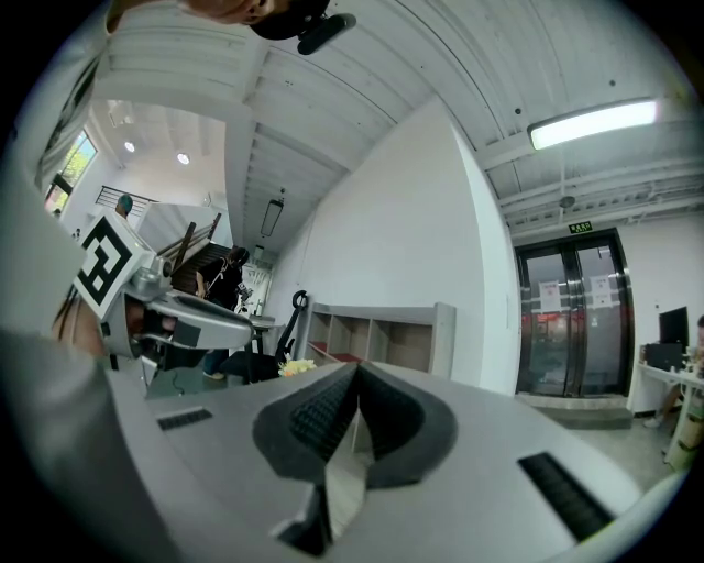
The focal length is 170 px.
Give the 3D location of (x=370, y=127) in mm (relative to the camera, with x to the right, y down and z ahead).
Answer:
(127, -1380, 1174)

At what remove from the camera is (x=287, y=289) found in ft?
7.882

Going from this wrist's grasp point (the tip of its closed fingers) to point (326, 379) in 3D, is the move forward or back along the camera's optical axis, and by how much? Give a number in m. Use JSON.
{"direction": "back", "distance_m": 0.030}

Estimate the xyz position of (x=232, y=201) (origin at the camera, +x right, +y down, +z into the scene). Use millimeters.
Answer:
(-2001, -1281, 2185)

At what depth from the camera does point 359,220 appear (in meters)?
1.143

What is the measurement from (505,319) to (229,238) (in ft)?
26.116

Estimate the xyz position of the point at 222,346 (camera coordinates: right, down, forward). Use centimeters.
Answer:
(-12.9, 6.4, 12.9)

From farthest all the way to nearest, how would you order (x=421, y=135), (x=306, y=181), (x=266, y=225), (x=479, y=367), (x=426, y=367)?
(x=266, y=225) → (x=306, y=181) → (x=421, y=135) → (x=426, y=367) → (x=479, y=367)

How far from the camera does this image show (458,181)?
55.5cm

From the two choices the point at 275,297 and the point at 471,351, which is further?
the point at 275,297

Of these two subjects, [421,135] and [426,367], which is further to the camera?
[421,135]

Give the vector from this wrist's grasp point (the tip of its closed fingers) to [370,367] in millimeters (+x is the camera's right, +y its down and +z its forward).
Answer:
(16, 1, -10)

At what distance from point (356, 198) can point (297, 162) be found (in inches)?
42.52

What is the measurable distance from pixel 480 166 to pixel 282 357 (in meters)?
2.278

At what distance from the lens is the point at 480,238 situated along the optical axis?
455mm

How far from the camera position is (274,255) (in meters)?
4.717

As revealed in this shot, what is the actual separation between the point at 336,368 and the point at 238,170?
8.440 feet

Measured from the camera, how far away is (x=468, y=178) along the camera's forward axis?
0.519 metres

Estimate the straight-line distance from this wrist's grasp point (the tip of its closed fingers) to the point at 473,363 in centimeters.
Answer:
47.5

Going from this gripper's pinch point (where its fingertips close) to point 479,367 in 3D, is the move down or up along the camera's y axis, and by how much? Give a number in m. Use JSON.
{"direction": "down", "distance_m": 0.190}

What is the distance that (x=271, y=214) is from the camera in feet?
7.206

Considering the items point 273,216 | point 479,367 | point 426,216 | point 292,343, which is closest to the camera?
point 479,367

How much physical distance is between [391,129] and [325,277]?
1454 mm

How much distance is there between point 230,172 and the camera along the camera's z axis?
1.563 m

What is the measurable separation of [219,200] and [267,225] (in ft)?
14.428

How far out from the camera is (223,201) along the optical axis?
182.76 inches
